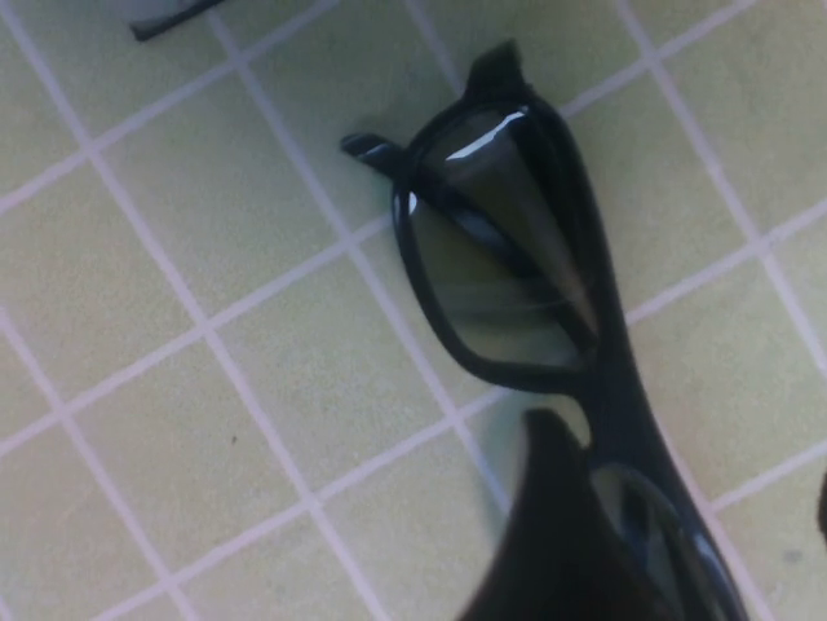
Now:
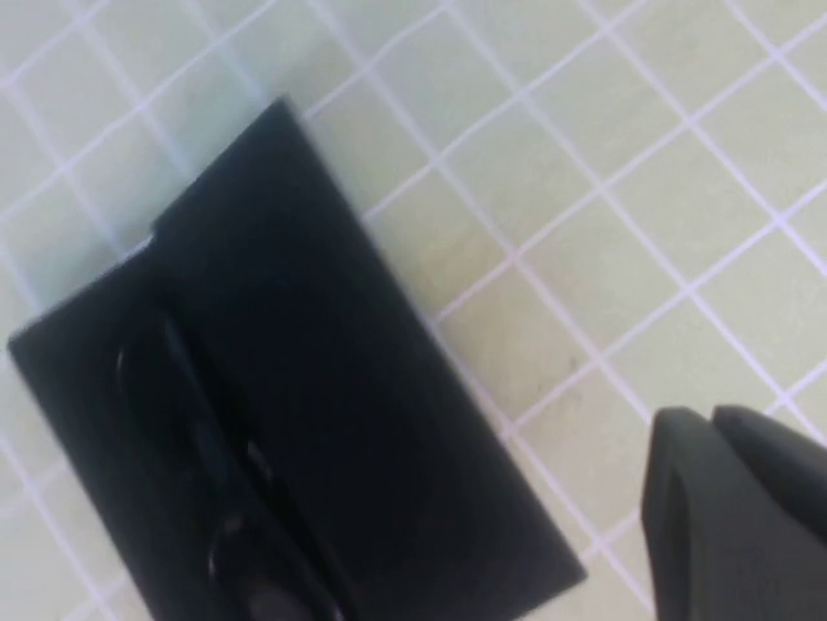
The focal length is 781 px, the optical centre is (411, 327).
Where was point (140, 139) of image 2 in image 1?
out of view
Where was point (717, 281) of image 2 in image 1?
out of view
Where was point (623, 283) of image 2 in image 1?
out of view
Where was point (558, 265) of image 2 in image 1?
out of view
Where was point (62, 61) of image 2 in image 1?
out of view
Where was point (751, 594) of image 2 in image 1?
on the gripper
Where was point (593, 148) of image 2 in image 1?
out of view
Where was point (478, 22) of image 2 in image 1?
out of view
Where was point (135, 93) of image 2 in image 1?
out of view
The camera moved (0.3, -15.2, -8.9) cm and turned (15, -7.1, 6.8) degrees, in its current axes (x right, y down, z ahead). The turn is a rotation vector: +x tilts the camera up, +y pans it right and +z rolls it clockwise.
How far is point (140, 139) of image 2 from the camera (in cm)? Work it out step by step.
Match in image 1: out of view, so can't triangulate
Estimated depth ≈ 33.3 cm
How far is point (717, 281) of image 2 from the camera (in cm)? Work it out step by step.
Match in image 1: out of view, so can't triangulate
Estimated depth ≈ 28.5 cm
